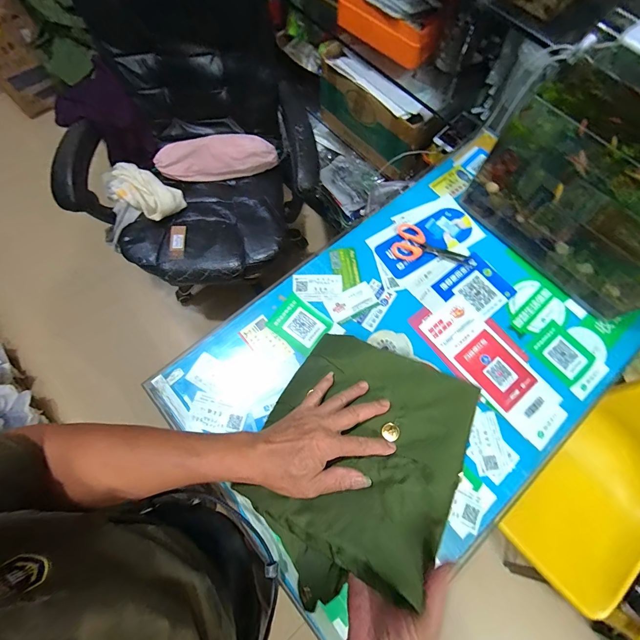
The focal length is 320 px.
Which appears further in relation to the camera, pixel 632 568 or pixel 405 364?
pixel 632 568

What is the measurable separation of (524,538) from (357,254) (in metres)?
0.94

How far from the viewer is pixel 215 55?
971 mm

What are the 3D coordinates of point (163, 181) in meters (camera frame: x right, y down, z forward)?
(-0.543, -0.480, 1.127)

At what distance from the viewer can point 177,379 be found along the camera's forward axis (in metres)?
0.54

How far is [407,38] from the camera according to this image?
0.85 meters

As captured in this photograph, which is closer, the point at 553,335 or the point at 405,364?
the point at 405,364

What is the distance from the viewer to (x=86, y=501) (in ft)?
1.01

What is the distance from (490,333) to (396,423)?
0.932 feet

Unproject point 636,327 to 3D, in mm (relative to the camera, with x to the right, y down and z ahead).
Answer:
(571, 14, 584)

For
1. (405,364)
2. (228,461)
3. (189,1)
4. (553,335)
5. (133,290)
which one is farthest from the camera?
(133,290)

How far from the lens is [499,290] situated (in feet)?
1.98

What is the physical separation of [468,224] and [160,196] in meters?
0.97

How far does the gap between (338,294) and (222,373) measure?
0.24 metres

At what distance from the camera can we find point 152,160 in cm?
110.1

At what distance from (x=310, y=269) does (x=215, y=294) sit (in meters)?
1.05

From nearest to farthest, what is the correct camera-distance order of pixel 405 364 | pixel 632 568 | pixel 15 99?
pixel 405 364, pixel 632 568, pixel 15 99

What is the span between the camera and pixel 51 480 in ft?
0.96

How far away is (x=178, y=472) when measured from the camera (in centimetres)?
33.7

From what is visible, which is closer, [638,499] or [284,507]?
[284,507]

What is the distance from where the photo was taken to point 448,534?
1.546 ft

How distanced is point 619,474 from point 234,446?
105.9cm

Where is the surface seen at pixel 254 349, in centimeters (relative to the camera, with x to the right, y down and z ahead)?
(-11.3, 5.0, 55.9)
